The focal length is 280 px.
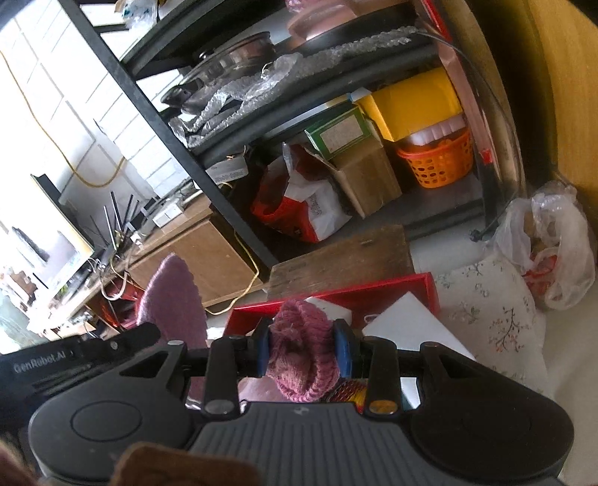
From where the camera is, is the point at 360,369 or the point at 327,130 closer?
the point at 360,369

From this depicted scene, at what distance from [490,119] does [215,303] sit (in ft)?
2.81

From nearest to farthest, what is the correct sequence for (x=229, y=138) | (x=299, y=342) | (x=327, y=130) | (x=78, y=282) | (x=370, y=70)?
(x=299, y=342) → (x=370, y=70) → (x=229, y=138) → (x=327, y=130) → (x=78, y=282)

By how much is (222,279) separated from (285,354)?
661 mm

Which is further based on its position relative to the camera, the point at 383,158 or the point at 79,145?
the point at 79,145

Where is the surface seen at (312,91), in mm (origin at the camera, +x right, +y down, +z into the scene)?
(19, -289, 417)

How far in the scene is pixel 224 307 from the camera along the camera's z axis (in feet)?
2.73

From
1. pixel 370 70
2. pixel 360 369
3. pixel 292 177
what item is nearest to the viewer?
pixel 360 369

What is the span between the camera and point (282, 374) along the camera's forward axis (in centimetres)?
12.2

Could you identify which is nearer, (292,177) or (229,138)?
(229,138)

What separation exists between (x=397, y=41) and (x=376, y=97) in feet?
0.47

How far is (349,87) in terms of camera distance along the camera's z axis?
40.7 cm

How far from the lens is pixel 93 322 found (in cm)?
93.6

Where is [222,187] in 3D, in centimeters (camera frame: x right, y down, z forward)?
(-19.6, -18.1, 66.0)

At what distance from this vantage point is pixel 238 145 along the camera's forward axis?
495 mm

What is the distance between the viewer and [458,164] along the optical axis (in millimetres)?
575

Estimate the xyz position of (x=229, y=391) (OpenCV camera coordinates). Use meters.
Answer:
(-0.018, 0.033, 0.062)

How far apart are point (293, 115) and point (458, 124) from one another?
15.73 inches

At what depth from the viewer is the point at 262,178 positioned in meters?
0.72

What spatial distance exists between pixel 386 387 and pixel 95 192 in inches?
51.55

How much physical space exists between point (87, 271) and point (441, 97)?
152.8cm

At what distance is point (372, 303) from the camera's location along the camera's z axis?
30.6 cm

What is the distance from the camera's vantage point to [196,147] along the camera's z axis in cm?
49.0
